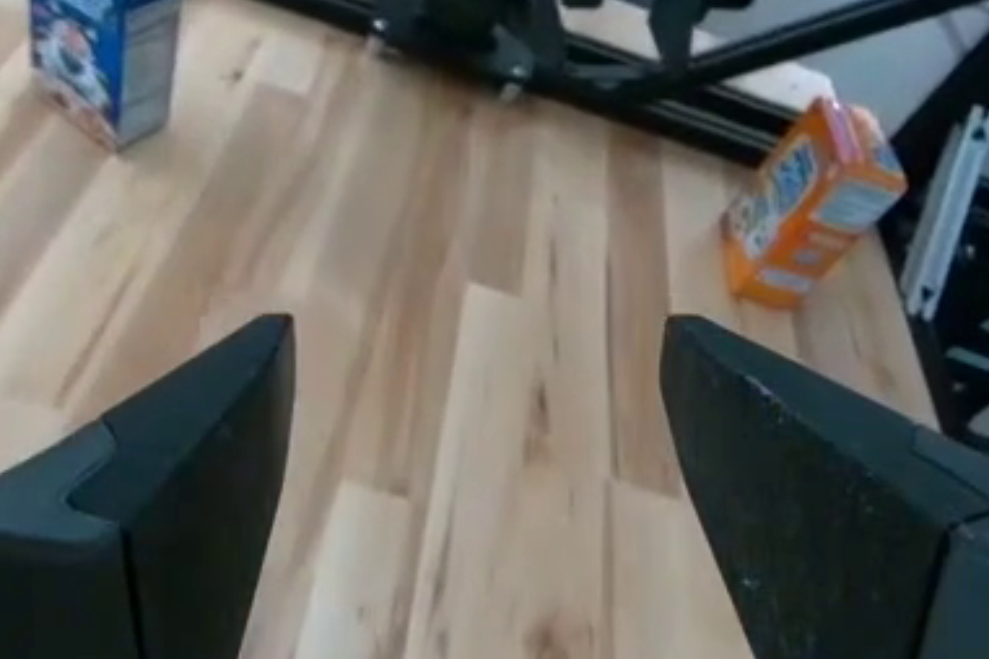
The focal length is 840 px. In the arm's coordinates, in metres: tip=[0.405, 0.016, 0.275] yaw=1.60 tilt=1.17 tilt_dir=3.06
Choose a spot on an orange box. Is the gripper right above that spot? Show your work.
Orange box: at (826, 188)
Going straight down, the gripper lands: below the picture
Error right in the picture ≈ 0.285 m
Error up in the picture ≈ 0.296 m
Picture right, in the arm's axes = (cos(yaw), sin(yaw)) = (cos(1.60), sin(1.60)) = (-0.029, 1.000)
Picture up, in the arm's axes = (-sin(yaw), cos(yaw)) = (-1.000, -0.029)
Move = error right × picture right + error up × picture up = 0.285 × (-0.029, 1.000) + 0.296 × (-1.000, -0.029) = (-0.304, 0.276) m
New position = tip + move = (0.405, 0.016) + (-0.304, 0.276) = (0.101, 0.292) m
Distance to move = √((-0.304)² + 0.276²) = 0.411 m
Lined up (within 0.02 m)? 0.411 ≥ 0.02, so no
